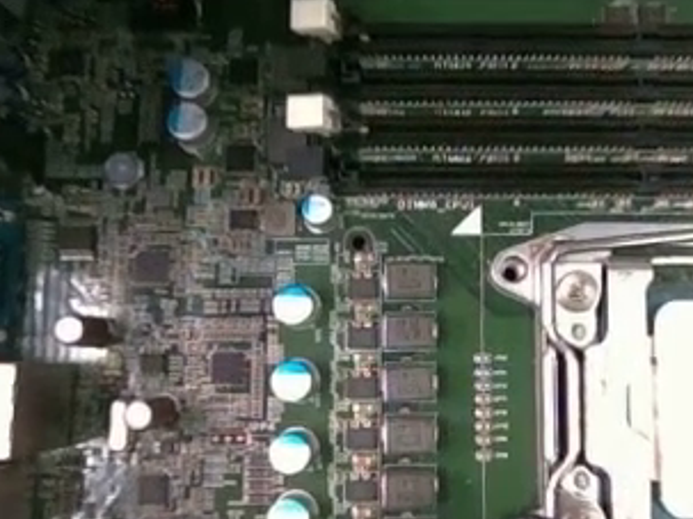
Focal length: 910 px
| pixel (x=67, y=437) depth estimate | 0.194 m |
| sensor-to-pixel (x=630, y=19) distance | 0.193 m |
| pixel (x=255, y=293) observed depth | 0.195 m |
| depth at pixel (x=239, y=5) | 0.202 m |
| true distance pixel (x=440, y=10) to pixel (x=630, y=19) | 0.042 m |
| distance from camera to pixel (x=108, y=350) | 0.196 m |
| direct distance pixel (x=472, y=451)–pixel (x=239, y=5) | 0.109 m |
